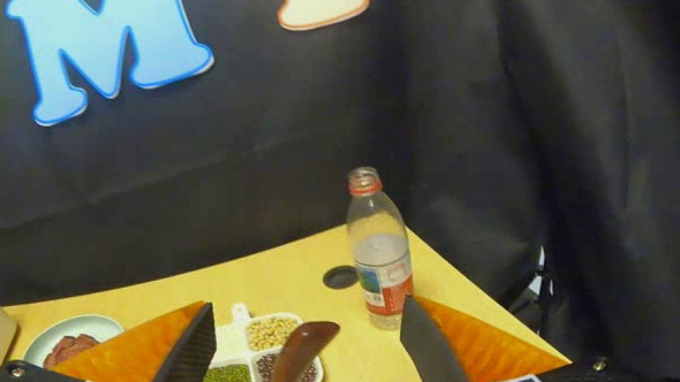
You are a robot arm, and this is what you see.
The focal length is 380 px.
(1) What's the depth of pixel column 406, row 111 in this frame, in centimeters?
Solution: 67.9 centimeters
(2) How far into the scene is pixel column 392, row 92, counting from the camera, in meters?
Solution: 0.657 meters
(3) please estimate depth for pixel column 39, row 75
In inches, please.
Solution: 17.7 inches
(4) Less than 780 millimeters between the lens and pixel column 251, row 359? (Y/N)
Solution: Y
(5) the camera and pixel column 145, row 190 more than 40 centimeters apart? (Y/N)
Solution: Y
